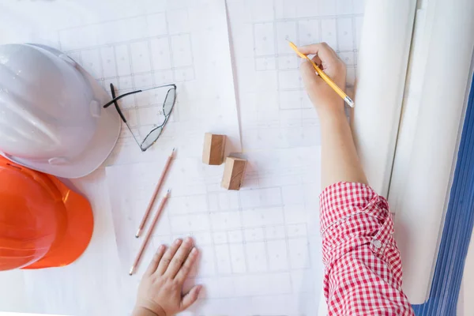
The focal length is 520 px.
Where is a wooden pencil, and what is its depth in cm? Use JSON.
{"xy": [155, 194], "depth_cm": 102.9}
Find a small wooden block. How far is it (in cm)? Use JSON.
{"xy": [233, 173], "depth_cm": 97.4}
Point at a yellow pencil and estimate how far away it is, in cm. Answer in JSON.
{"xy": [325, 77], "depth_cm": 92.3}
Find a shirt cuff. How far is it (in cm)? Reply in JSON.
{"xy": [350, 203], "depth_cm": 85.4}
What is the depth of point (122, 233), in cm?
105.5
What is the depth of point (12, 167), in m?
0.96
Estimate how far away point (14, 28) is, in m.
1.01
